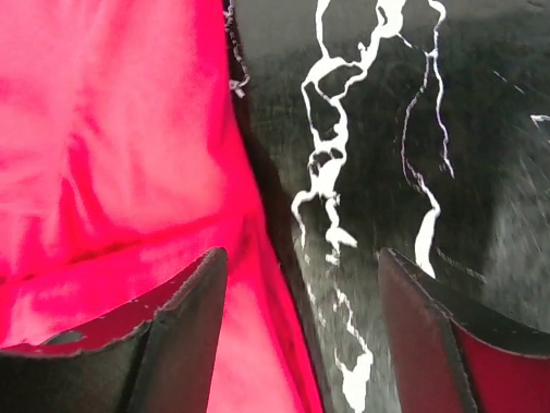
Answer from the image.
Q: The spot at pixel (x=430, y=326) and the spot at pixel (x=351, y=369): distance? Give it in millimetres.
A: Roughly 119mm.
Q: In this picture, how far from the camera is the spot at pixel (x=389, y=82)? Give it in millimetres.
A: That's 169mm.
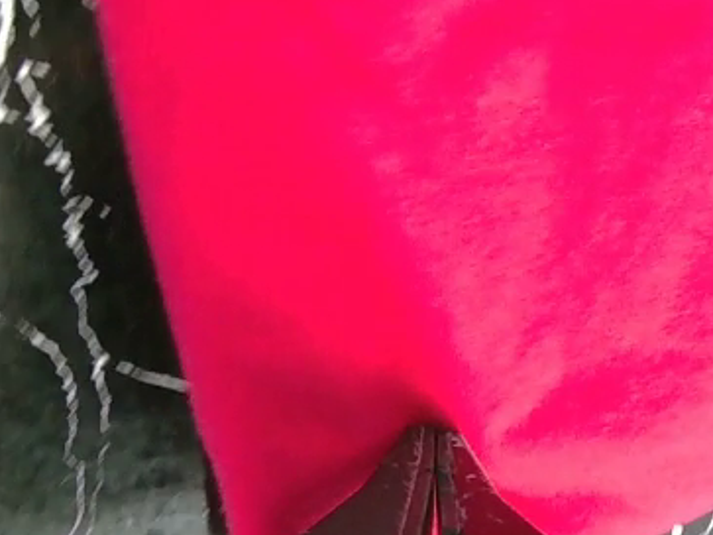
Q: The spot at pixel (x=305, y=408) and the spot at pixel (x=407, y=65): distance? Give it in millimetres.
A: Roughly 59mm.
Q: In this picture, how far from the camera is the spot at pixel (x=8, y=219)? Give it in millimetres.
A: That's 113mm.
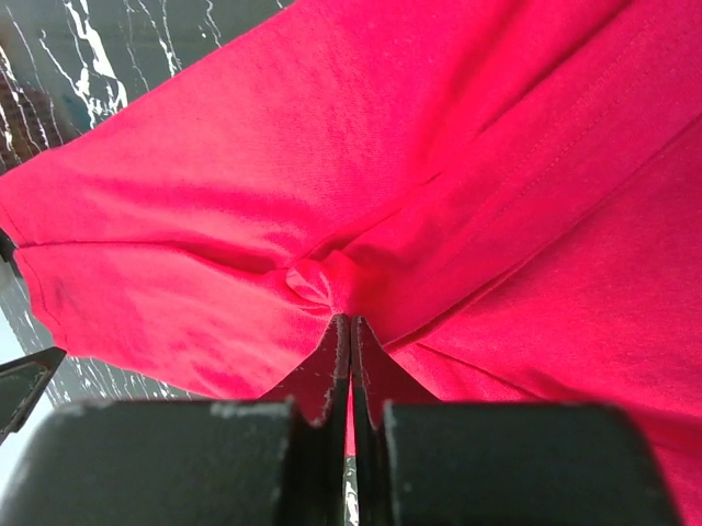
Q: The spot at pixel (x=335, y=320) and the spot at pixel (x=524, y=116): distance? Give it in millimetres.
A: Roughly 83mm.
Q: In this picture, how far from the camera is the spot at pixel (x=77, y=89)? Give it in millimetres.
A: That's 267mm.
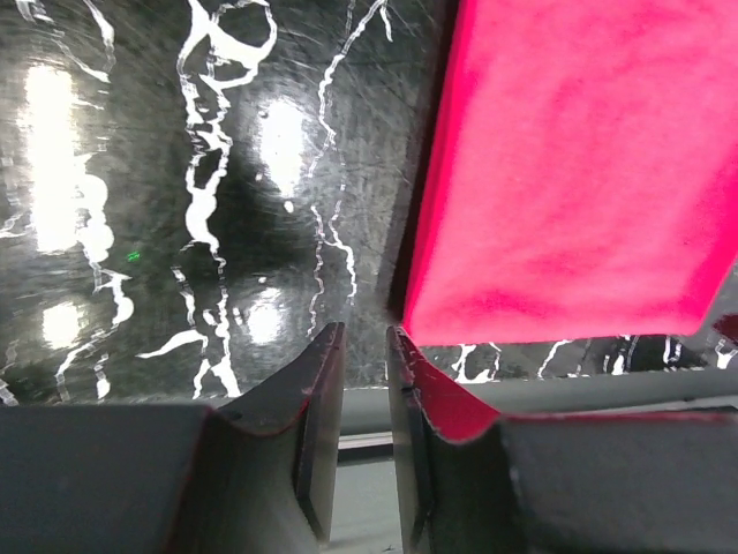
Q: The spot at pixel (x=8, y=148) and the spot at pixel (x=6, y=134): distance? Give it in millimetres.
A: Roughly 4mm.
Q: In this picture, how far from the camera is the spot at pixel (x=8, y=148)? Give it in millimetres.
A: That's 130mm.
